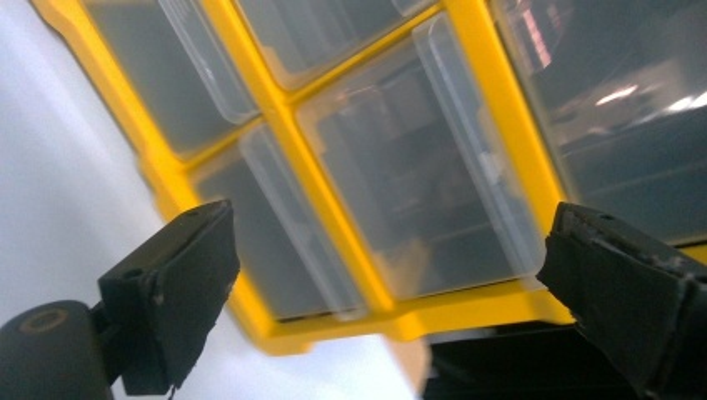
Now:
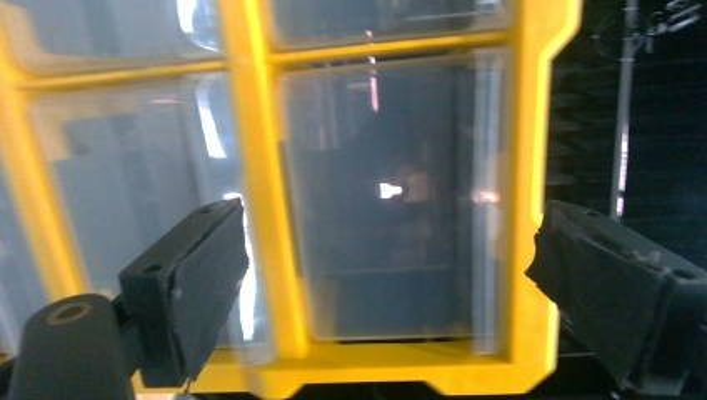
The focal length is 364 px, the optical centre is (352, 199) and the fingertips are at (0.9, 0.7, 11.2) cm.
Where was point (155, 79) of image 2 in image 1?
[387, 50]
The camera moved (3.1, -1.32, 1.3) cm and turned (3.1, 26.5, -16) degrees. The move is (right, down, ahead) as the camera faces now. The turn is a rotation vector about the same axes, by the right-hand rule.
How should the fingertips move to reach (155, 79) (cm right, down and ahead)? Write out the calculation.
In image 1: (387, 50)
Lens distortion: small
Without the rotation = (387, 50) rotated by (-3.1, -26.5, 16) degrees = (255, 59)
Disparity in x = 255 - 155 = 100 px
Pixels from centre = 255 - 352 = -97 px
Depth = (focal length × move right - pixels from centre × move ahead) / disparity = (364 × 3.1 - (-97) × 1.3) / 100 = (1128.4 - (-126.1)) / 100 = 1254.5 / 100 = 12.5 cm
Right of the camera = (x - centre x) × depth / focal length = (155 - 352) × 12.5 / 364 = -6.8 cm
Down from the camera = (y - centre y) × depth / focal length = (79 - 199) × 12.5 / 364 = -4.1 cm
From the fingertips = (right, down, depth) - fingertips = (-6.8, -4.1, 12.5) - (0.9, 0.7, 11.2) = (-7.7, -4.8, 1.3) cm
Would the fingertips close on that exact spot? no
